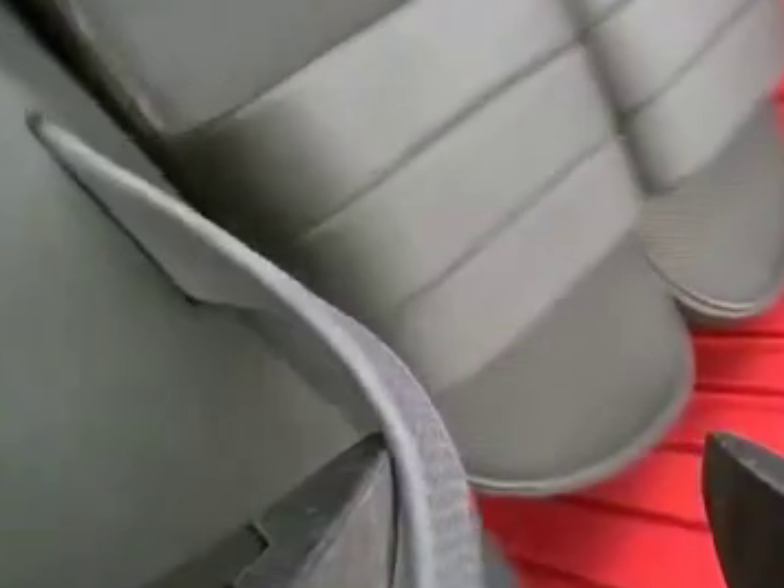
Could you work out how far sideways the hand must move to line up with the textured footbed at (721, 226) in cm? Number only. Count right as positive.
6.8
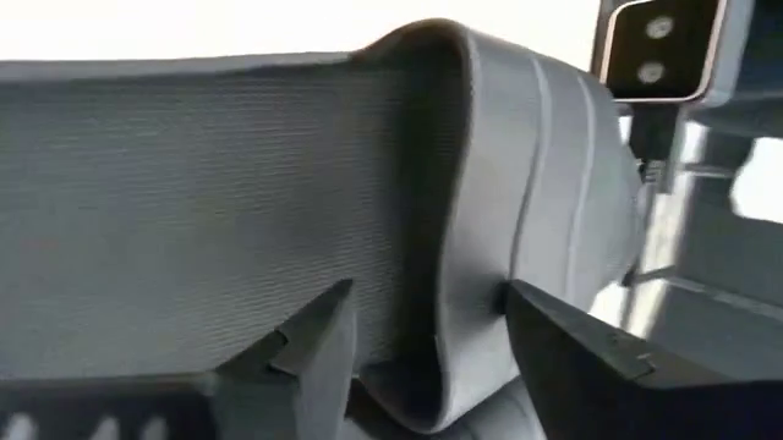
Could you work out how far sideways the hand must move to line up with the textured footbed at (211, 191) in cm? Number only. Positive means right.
-6.2
